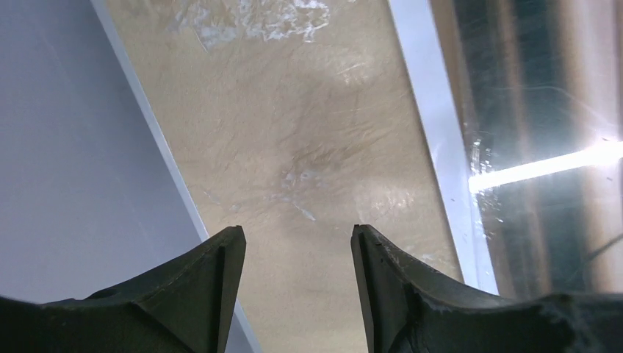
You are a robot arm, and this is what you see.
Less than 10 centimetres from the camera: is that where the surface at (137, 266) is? no
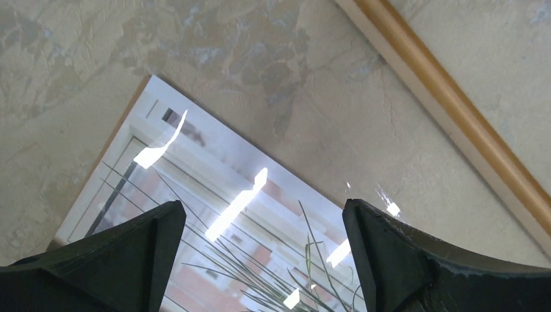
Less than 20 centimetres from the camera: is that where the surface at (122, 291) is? yes
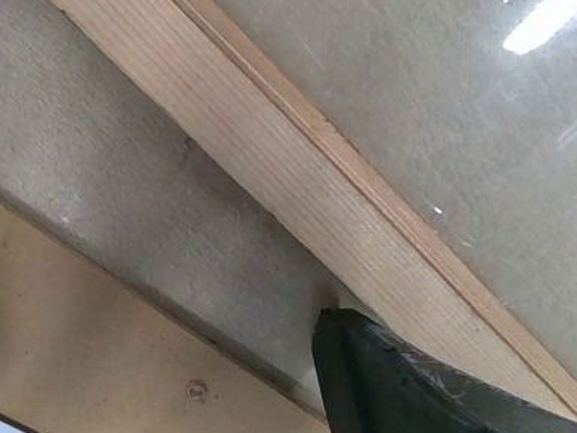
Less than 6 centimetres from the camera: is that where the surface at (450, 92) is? no
